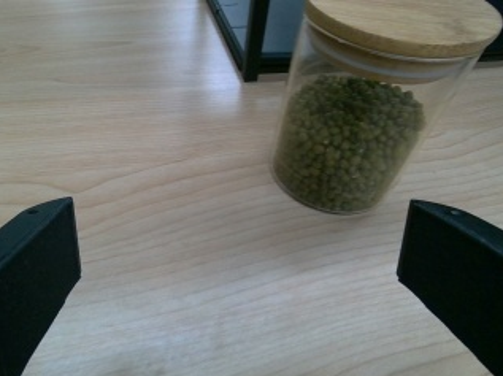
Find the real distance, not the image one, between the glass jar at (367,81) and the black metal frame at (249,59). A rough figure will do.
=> 128 millimetres.
